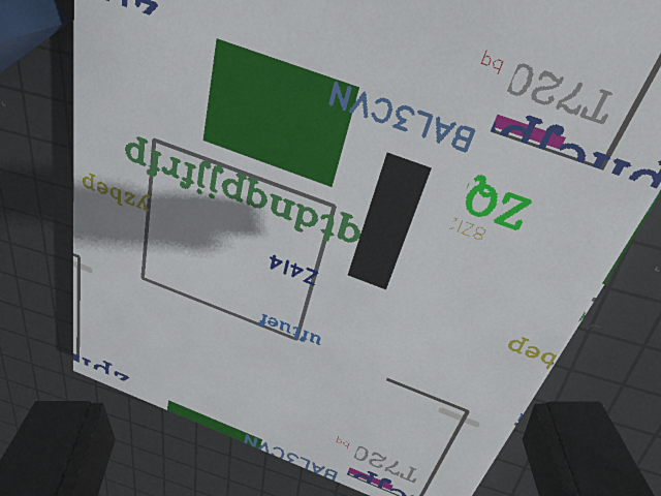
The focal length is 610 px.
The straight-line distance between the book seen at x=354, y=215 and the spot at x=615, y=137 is 6cm.
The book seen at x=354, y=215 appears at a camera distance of 16cm.
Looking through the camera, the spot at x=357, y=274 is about 17cm away.
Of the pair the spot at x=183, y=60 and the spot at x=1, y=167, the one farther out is the spot at x=1, y=167.
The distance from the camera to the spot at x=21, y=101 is 19cm.
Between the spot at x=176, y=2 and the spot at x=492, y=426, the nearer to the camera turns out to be the spot at x=176, y=2.
